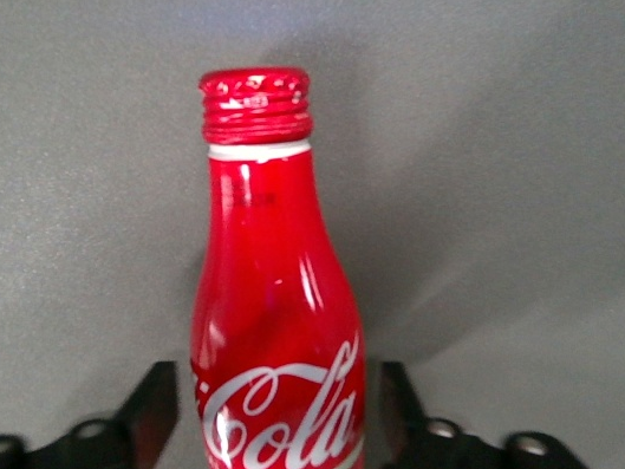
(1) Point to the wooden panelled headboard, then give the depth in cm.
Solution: I'd need a view that shows the wooden panelled headboard, and this one doesn't.
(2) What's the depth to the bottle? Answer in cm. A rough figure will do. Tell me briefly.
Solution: In this image, the depth of the bottle is roughly 11 cm.
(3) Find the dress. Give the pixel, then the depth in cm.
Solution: The camera can't see the dress from here.
